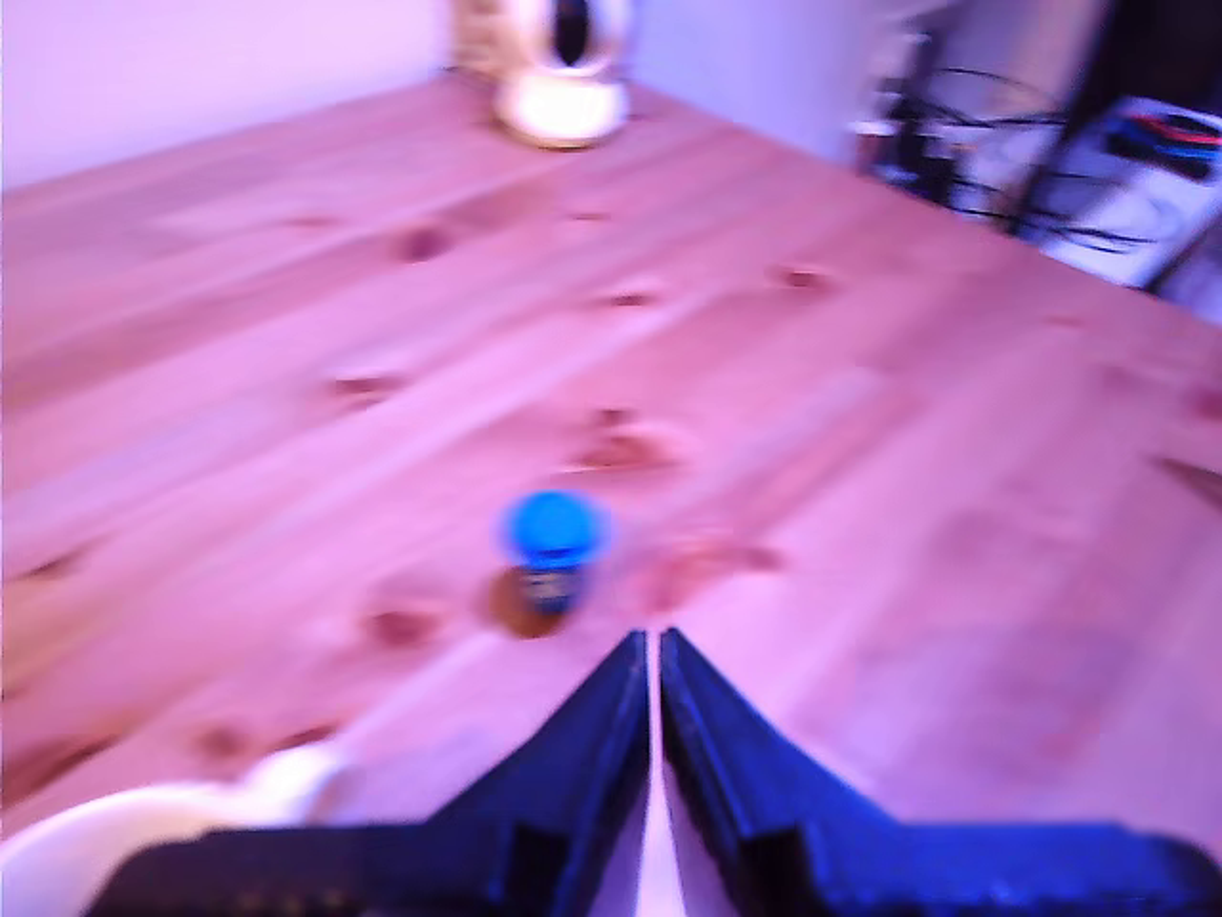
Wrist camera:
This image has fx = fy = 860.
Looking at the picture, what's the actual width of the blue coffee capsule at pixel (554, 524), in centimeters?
2.8 centimeters.
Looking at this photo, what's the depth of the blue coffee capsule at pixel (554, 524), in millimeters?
314 millimeters.
